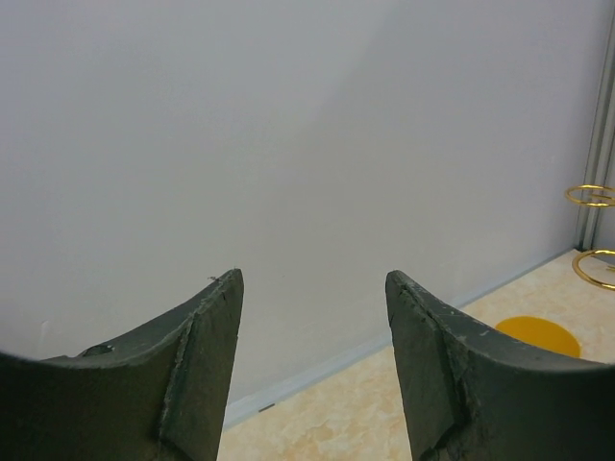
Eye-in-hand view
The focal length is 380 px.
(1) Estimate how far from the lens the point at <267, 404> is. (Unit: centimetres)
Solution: Roughly 58.3 centimetres from the viewpoint.
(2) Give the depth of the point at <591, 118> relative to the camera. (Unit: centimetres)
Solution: Around 69.6 centimetres.
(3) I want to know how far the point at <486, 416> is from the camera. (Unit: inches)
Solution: 2.5 inches or so.
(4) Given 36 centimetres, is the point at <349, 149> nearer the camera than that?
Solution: no
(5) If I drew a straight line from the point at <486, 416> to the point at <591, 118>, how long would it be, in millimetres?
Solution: Approximately 839 millimetres.
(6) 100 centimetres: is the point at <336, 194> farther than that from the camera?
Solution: no
